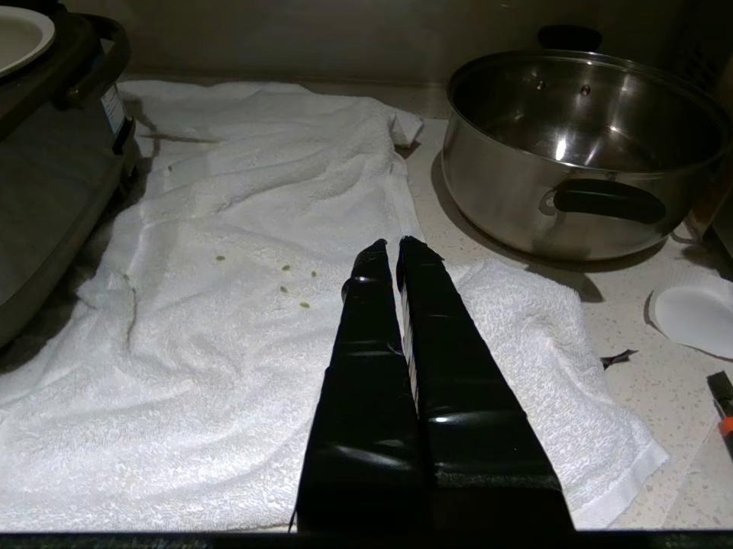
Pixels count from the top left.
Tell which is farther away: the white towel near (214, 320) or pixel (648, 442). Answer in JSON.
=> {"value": "white towel near (214, 320)"}
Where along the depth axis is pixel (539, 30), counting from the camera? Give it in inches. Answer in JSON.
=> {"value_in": 23.6}
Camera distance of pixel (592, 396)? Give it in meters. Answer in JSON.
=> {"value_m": 0.302}
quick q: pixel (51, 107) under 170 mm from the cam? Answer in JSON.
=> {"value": false}
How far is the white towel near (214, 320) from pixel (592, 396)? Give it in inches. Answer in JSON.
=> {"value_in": 11.0}
